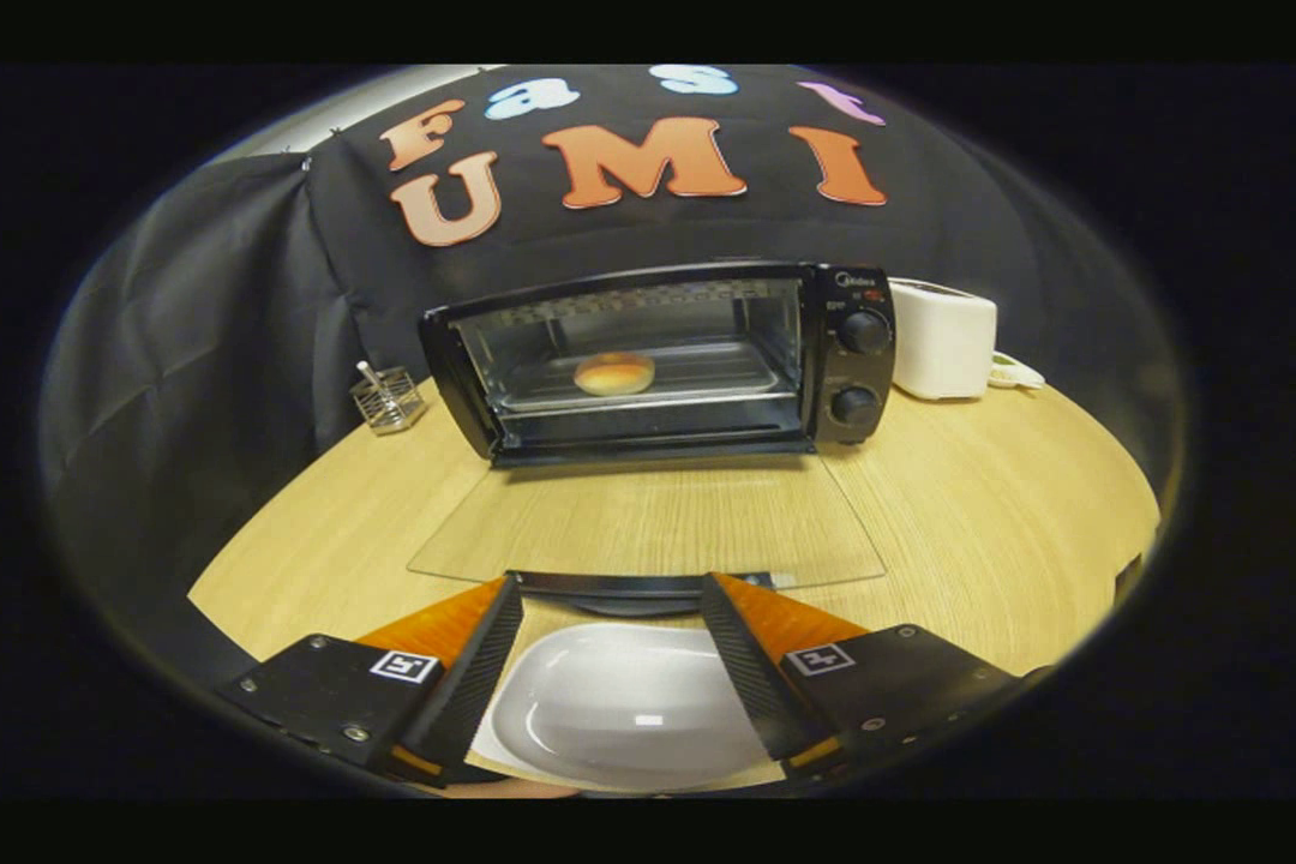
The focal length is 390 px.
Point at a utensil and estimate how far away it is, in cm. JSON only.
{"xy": [387, 397], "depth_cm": 60.6}
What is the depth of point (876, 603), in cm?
18.9
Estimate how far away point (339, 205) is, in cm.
68.8
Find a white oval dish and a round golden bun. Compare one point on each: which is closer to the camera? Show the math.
White oval dish: at (622, 707), depth ≈ 16.9 cm
Round golden bun: at (615, 373), depth ≈ 34.5 cm
Comparison: 16.9 < 34.5
Closer: white oval dish
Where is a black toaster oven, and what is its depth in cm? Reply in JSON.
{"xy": [845, 347], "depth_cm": 25.0}
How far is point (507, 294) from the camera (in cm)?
28.8
